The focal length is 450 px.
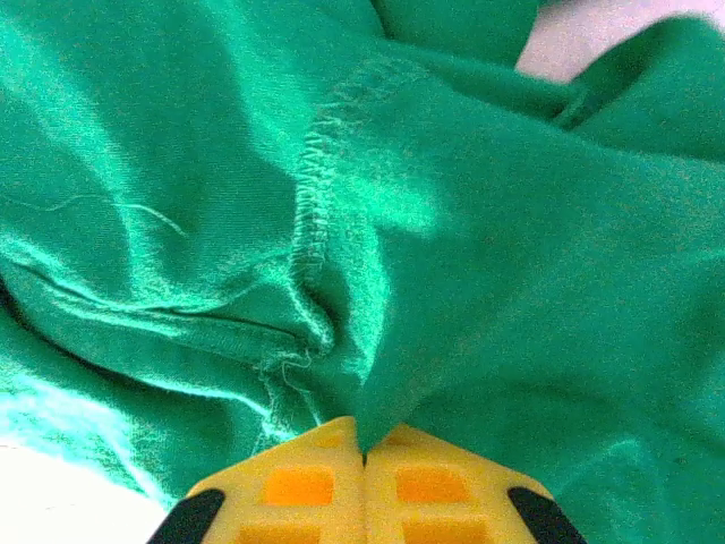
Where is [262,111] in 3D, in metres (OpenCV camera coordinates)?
(-0.027, -0.046, 0.127)

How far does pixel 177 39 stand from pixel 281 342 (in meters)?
0.096

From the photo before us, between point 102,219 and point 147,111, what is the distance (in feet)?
0.128

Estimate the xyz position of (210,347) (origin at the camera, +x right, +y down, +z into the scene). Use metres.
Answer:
(-0.048, 0.024, 0.143)

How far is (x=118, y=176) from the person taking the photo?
13.6 centimetres

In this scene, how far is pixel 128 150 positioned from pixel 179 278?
42mm

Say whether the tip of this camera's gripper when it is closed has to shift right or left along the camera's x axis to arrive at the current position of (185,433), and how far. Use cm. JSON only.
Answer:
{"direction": "left", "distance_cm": 6.0}

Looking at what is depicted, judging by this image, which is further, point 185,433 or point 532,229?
point 185,433

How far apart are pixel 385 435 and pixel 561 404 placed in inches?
2.80

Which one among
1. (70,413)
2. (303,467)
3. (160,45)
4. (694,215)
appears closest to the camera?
(303,467)

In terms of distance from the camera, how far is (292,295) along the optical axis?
5.20 inches

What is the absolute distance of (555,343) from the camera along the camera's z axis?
12.0 centimetres

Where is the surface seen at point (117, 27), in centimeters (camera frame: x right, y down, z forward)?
(-7.1, -7.3, 13.0)

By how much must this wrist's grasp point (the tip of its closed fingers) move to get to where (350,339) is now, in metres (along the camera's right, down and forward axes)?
(-0.003, -0.016, 0.040)

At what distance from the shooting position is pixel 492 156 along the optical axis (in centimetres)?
10.6

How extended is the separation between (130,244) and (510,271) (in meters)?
0.114

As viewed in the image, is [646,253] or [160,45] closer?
[646,253]

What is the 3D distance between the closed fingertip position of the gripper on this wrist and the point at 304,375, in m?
0.049

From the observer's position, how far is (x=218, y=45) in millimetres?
127

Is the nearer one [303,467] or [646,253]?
[303,467]

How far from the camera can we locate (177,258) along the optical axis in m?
0.137

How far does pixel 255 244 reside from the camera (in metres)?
0.134

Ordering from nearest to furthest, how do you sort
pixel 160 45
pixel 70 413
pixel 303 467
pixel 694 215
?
pixel 303 467
pixel 694 215
pixel 160 45
pixel 70 413

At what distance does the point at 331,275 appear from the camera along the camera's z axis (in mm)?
129

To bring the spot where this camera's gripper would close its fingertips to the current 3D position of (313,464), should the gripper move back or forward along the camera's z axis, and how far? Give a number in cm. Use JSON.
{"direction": "back", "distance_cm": 2.1}

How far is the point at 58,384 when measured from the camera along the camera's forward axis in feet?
0.508

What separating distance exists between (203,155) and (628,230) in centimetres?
11.8
